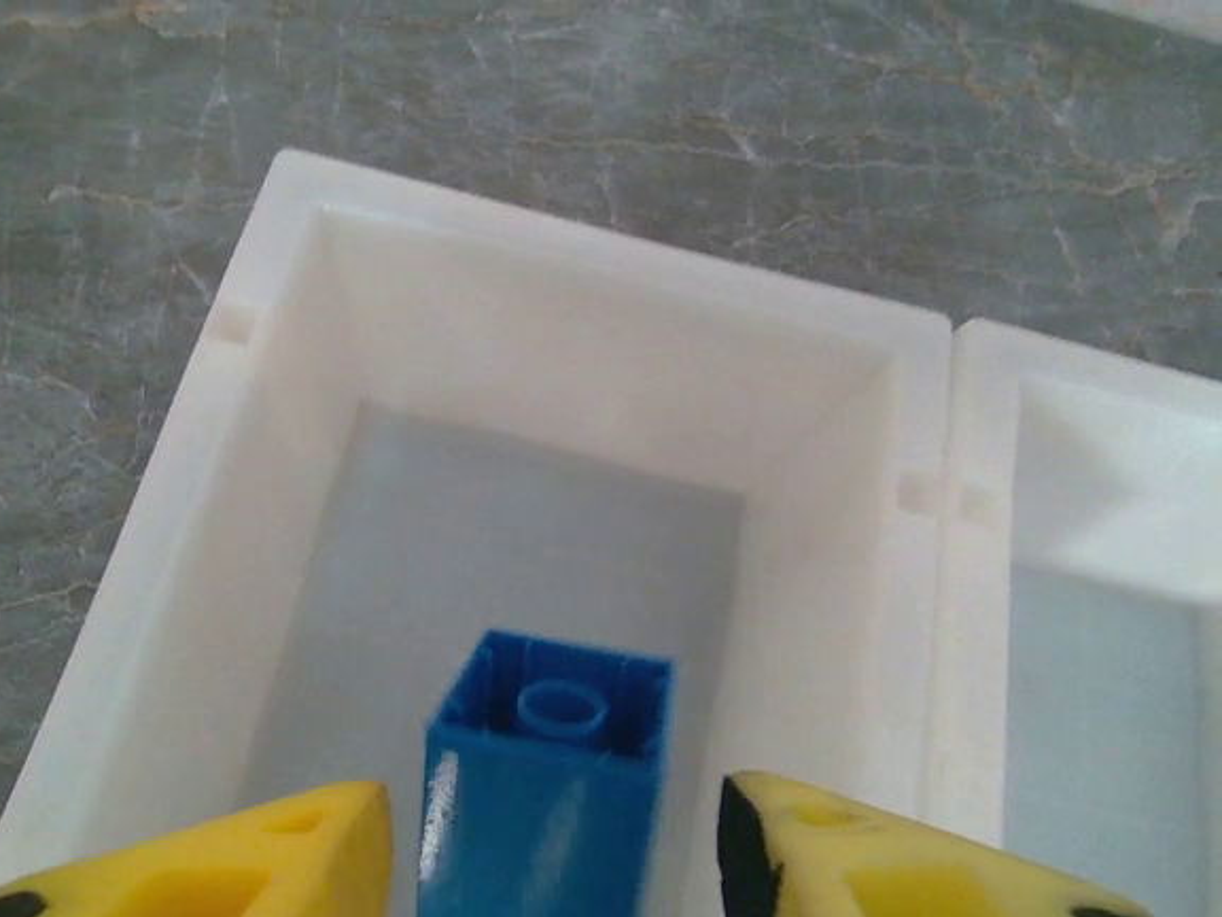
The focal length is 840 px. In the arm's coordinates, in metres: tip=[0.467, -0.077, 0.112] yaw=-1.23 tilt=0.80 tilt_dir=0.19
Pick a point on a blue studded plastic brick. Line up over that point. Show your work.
Blue studded plastic brick: at (546, 741)
Going straight down, the gripper lands at: (482, 813)
Error right in the picture: about 0.002 m
Error up in the picture: about 0.010 m
Picture right, in the arm's axes = (cos(yaw), sin(yaw)) = (cos(-1.23), sin(-1.23)) = (0.334, -0.942)
Picture up, in the arm's axes = (-sin(yaw), cos(yaw)) = (0.942, 0.334)
Move = error right * picture right + error up * picture up = 0.002 * (0.334, -0.942) + 0.010 * (0.942, 0.334) = (0.010, 0.001) m
Goal = tip + move = (0.467, -0.077) + (0.010, 0.001) = (0.477, -0.076) m
Distance to move = sqrt(0.010^2 + 0.001^2) = 0.010 m
Lined up before the move (within 0.02 m)? 0.010 < 0.02, so yes
